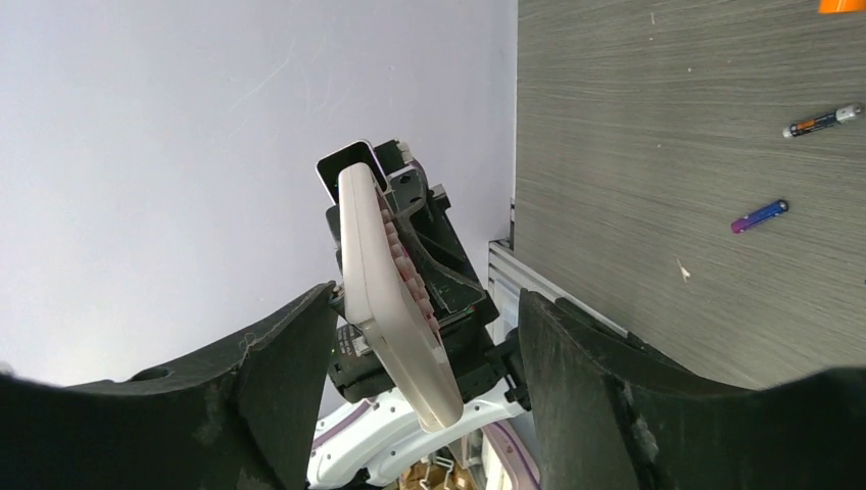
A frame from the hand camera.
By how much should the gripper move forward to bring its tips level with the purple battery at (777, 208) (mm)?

~154 millimeters.

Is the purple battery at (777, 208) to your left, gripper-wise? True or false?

False.

